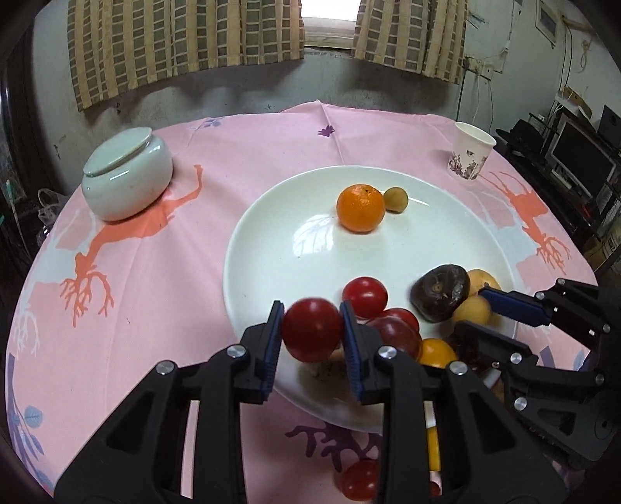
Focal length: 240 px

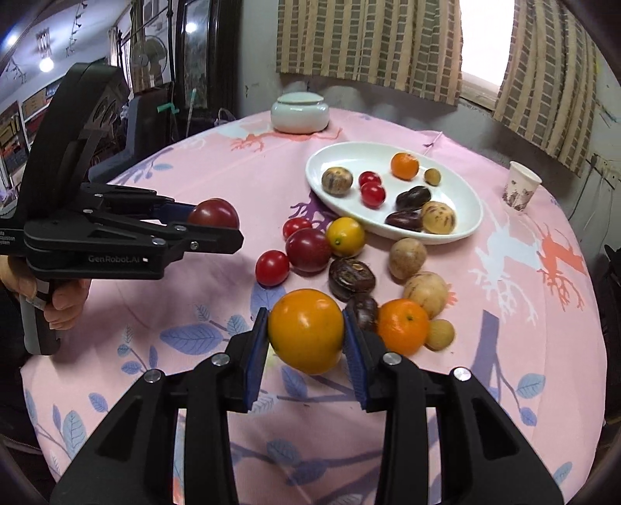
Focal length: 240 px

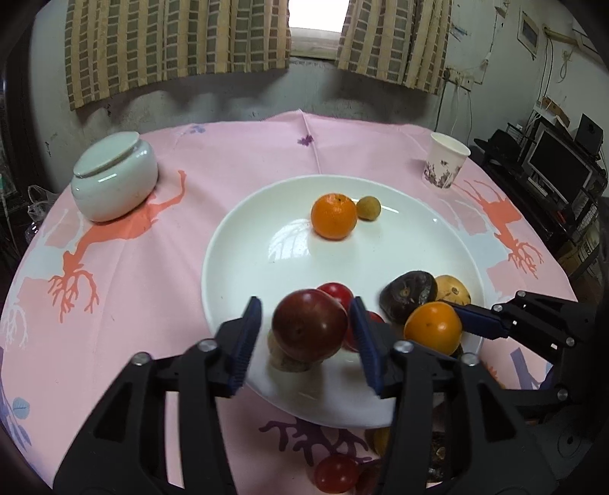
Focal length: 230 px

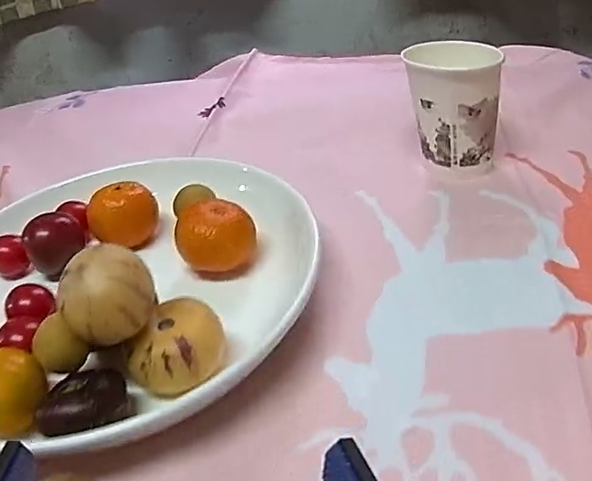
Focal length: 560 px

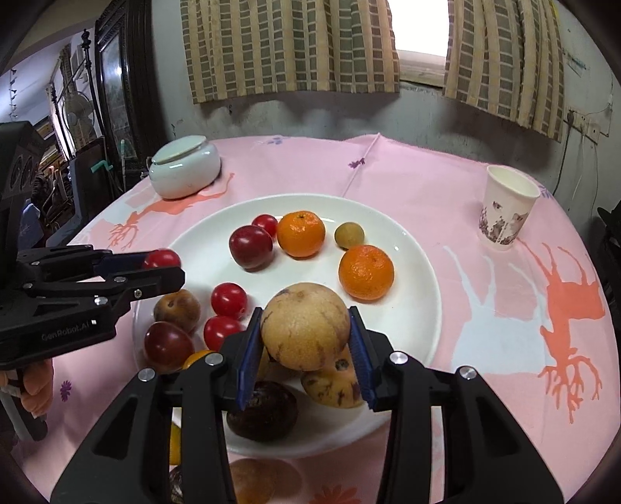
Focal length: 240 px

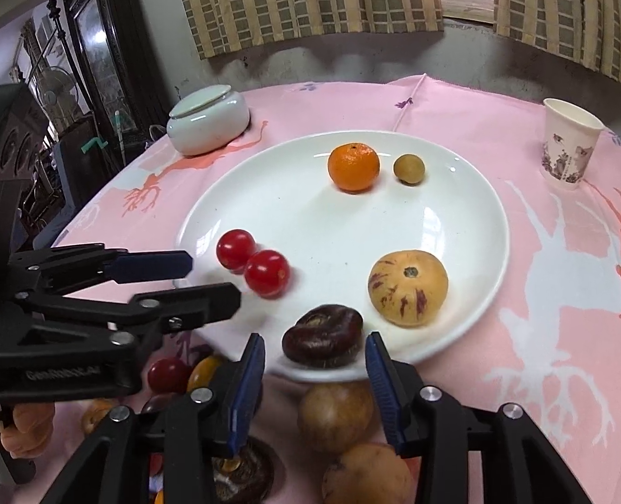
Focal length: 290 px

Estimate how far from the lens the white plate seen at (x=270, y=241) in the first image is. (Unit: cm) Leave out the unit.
20.7
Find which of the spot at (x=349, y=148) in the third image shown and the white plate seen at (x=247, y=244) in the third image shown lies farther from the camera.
spot at (x=349, y=148) in the third image shown
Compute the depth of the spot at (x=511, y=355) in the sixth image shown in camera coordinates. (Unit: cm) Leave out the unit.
13.3
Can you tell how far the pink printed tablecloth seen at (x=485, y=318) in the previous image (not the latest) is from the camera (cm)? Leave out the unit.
16.1
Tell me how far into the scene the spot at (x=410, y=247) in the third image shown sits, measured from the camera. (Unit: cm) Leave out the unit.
24.1
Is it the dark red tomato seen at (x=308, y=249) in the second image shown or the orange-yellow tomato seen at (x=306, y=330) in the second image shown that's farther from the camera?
dark red tomato
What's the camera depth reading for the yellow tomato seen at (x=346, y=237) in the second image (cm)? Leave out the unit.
21.3
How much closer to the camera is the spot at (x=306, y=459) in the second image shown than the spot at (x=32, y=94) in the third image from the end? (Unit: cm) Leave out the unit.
102.5
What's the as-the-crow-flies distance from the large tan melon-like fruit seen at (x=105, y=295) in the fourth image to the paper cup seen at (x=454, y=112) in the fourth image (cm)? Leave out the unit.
25.4
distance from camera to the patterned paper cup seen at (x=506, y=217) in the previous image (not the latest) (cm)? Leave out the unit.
18.7
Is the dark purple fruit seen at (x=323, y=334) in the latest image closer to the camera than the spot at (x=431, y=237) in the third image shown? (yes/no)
yes
